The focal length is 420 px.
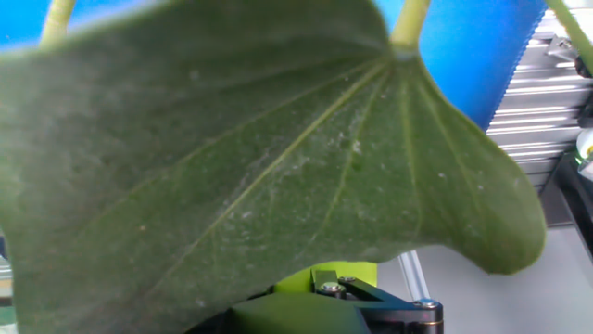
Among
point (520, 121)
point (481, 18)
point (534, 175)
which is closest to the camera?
point (481, 18)

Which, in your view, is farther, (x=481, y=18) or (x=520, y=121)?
(x=520, y=121)

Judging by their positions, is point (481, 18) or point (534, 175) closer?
point (481, 18)

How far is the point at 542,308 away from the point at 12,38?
3.483ft

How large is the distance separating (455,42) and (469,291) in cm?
64.7

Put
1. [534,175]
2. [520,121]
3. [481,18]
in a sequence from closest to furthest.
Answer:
[481,18]
[520,121]
[534,175]

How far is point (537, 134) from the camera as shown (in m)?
0.65

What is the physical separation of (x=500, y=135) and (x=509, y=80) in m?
0.12

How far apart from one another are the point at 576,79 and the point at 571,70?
0.075 feet

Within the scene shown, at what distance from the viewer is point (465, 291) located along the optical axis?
3.085 feet

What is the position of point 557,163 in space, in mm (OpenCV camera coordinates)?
(442, 1, 721)

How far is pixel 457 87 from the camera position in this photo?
554mm

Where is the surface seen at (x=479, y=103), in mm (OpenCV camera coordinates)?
(249, -82, 581)

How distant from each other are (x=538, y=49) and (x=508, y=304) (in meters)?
0.63

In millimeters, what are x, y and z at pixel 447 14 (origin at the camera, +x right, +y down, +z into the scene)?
(164, -165, 468)

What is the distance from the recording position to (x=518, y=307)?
36.31 inches

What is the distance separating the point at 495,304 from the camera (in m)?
0.93

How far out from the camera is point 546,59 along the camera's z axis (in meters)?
0.53

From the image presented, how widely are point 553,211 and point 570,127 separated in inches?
10.75

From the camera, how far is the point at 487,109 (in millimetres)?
591

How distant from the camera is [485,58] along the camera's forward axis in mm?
522

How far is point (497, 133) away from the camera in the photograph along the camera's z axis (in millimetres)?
635
